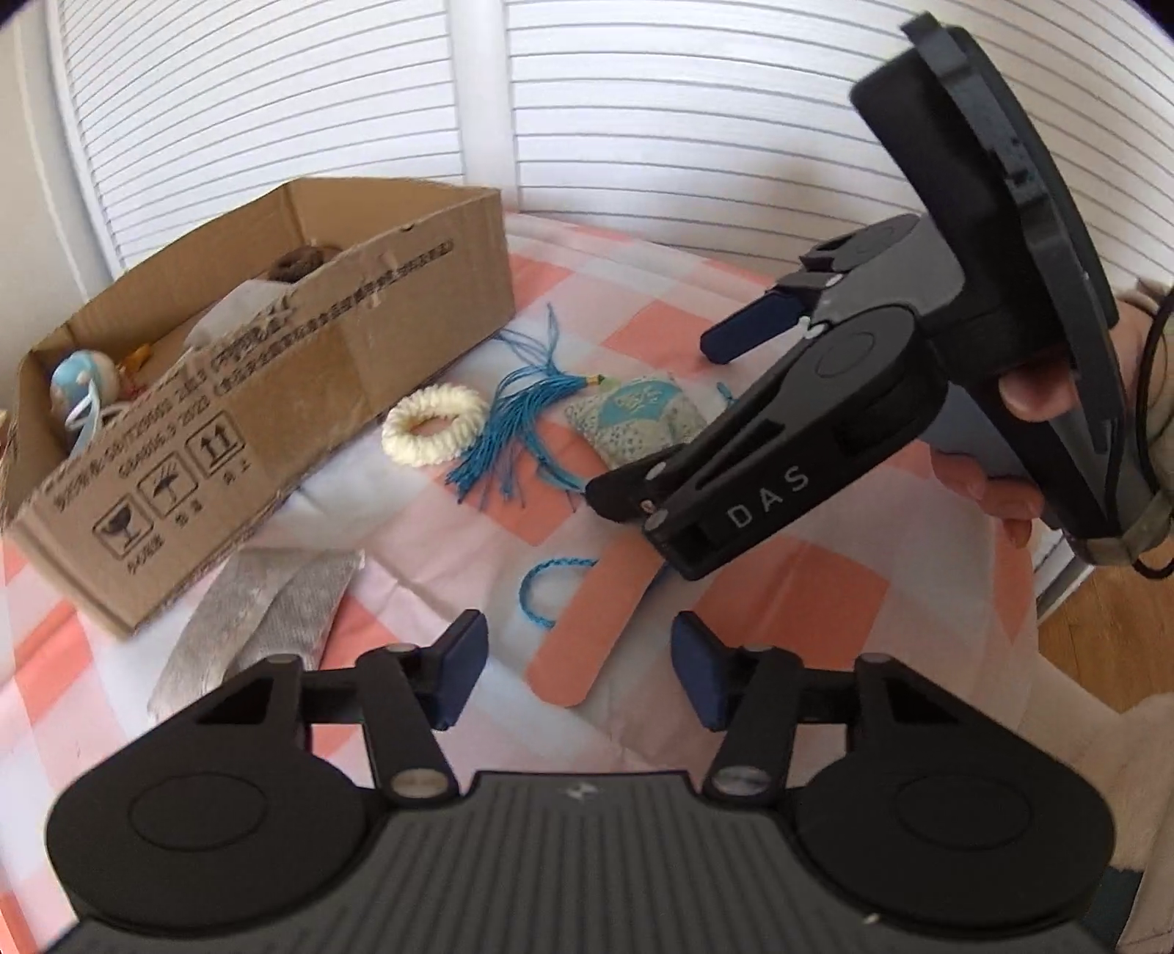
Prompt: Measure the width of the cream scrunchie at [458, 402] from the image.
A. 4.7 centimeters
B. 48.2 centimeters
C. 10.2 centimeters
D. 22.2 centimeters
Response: A

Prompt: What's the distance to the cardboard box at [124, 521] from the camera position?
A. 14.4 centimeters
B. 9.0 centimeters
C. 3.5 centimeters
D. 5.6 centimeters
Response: A

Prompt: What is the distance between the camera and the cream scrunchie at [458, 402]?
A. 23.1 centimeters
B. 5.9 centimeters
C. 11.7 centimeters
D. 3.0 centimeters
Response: A

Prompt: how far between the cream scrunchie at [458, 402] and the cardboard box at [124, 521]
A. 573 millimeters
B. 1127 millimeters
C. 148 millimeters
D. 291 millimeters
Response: C

